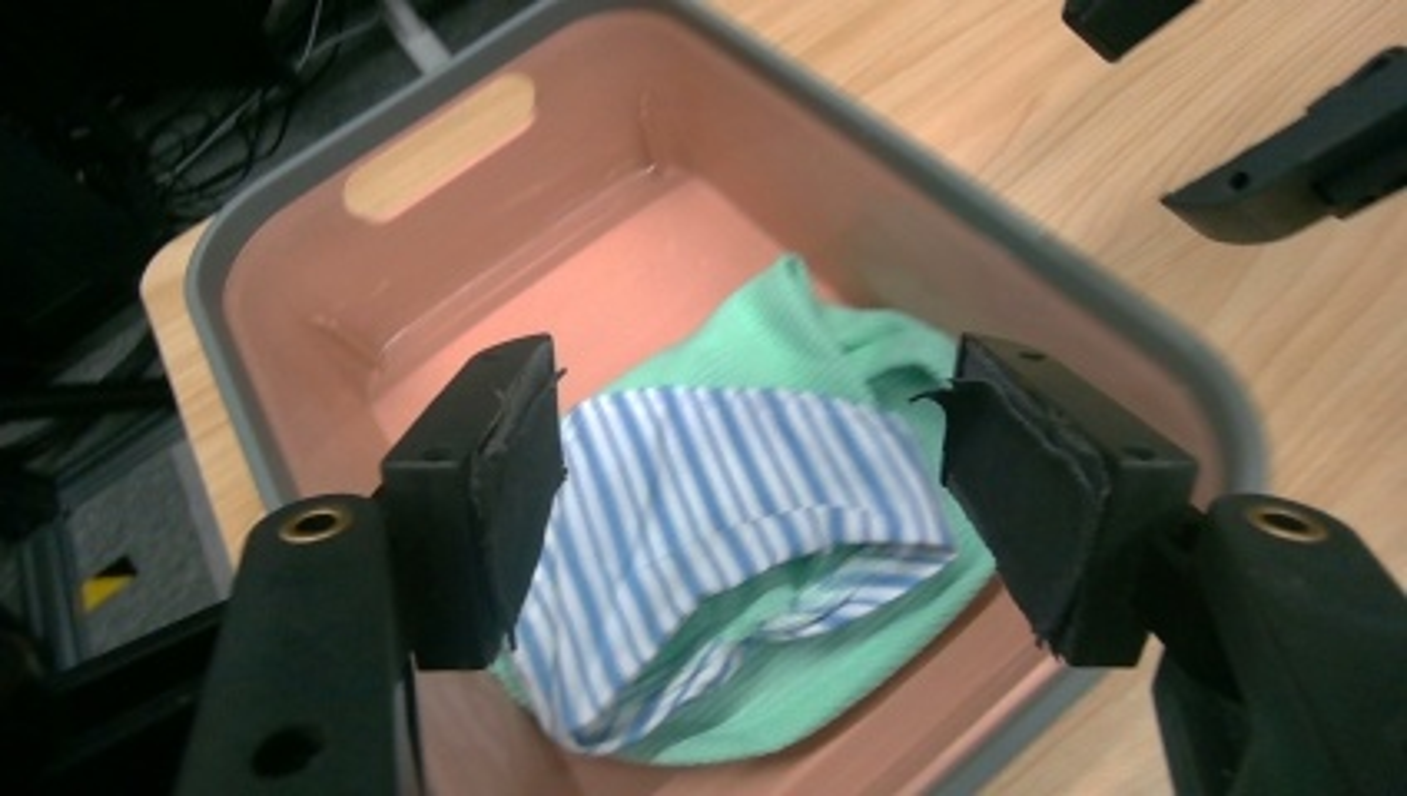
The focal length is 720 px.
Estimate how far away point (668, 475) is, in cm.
23.5
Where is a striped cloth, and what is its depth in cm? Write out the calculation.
Location: (731, 482)
Edge pixels: (625, 392), (762, 642)
Span in the image = √((762 - 625)² + (642 - 392)²) = 285 px
Real span ≈ 9.3 cm
Depth = focal length × real span / span in the image = 720 × 9.3 / 285 = 23.5 cm
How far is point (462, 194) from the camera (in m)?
0.29
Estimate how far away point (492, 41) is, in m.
0.26
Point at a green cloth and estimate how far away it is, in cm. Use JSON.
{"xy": [778, 339], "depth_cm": 25.4}
